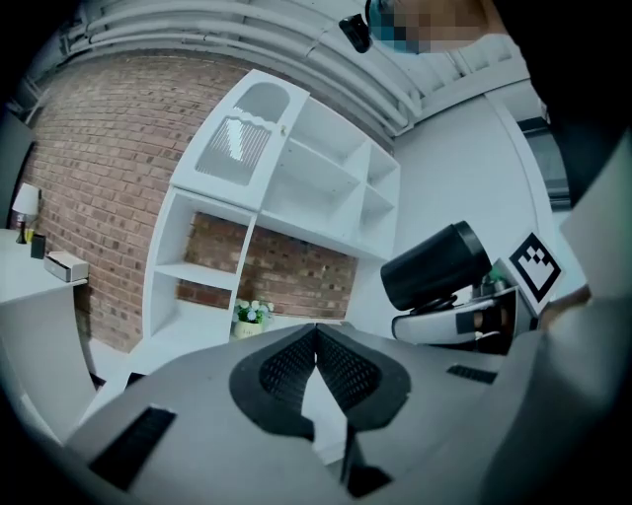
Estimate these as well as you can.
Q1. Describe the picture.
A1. A fisheye view past a gripper shows a white shelving unit against a brick wall, with a potted plant, a black cylindrical object and a table lamp nearby.

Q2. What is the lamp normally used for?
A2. It is normally used to light up a room or desk.

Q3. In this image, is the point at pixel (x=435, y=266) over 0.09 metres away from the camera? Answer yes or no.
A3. yes

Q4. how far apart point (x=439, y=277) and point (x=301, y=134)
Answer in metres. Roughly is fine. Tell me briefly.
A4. About 0.99 metres.

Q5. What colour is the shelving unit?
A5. The shelving unit is white.

